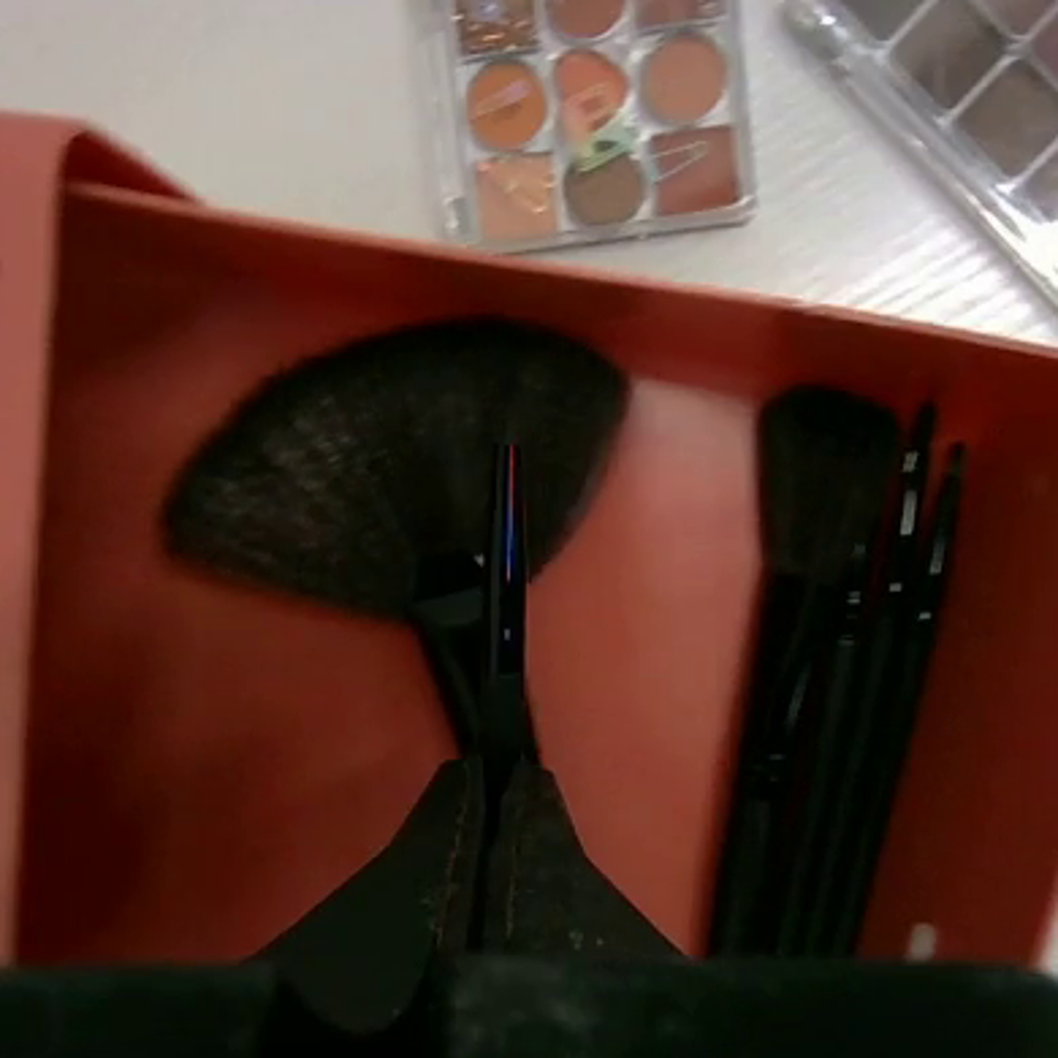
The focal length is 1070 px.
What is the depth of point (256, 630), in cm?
19.0
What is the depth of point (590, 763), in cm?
19.4
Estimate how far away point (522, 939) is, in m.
0.085
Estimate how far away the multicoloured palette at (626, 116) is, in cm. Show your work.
Actual size ≈ 6.9 cm
Edges: (443, 128), (743, 110)
Apparent size = √((743 − 443)² + (128 − 110)²) = 301 px
Depth = focal length × actual size ÷ apparent size = 1070 × 6.9 ÷ 301 = 24.5 cm
